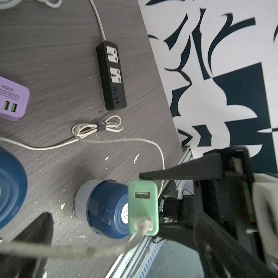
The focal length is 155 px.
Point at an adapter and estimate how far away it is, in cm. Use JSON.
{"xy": [143, 207], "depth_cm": 12.6}
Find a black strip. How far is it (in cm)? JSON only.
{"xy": [111, 74], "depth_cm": 38.4}
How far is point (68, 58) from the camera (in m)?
0.341
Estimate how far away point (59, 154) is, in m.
0.308
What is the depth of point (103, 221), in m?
0.246
